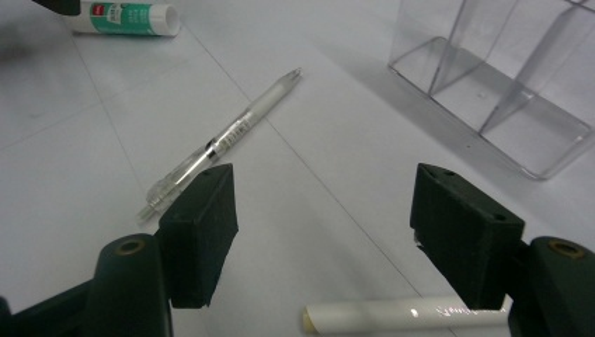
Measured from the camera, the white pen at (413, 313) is 13.3 centimeters away.
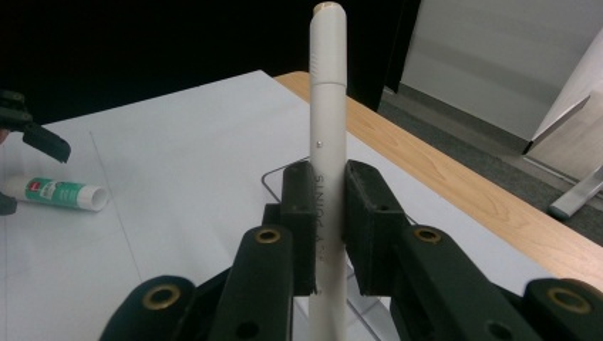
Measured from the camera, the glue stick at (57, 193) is 30.2 centimeters away.
